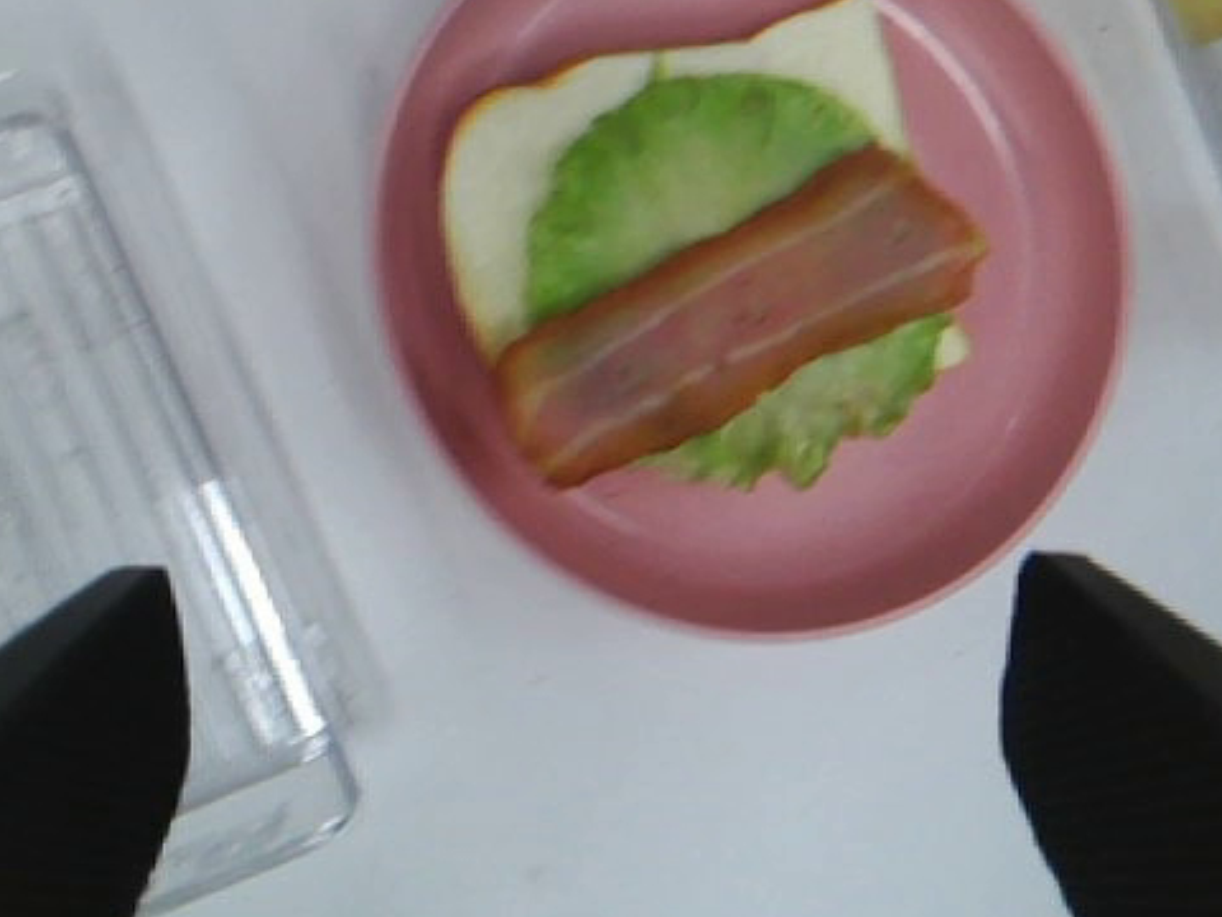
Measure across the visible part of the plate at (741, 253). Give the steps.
Real size ~ 20.3 cm
Endpoints: (380, 253), (1123, 253)
Size in the image = 1123 - 380 = 743 px
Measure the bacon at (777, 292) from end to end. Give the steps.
Real size ~ 13.2 cm
Endpoints: (510, 428), (953, 204)
Size in the image = sqrt((953 - 510)**2 + (428 - 204)**2) = 496 px
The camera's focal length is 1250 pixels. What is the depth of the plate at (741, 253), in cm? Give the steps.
Distance from the camera = focal length * real size / size in the image = 1250 * 20.3 / 743 = 34.2 cm
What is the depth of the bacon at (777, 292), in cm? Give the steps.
Distance from the camera = focal length * real size / size in the image = 1250 * 13.2 / 496 = 33.3 cm
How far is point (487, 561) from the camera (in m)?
0.354
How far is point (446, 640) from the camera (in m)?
0.353
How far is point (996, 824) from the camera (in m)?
0.373
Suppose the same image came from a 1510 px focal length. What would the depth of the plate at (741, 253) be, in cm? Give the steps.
Distance from the camera = focal length * real size / size in the image = 1510 * 20.3 / 743 = 41.3 cm
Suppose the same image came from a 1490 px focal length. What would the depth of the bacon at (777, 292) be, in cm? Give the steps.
Distance from the camera = focal length * real size / size in the image = 1490 * 13.2 / 496 = 39.7 cm
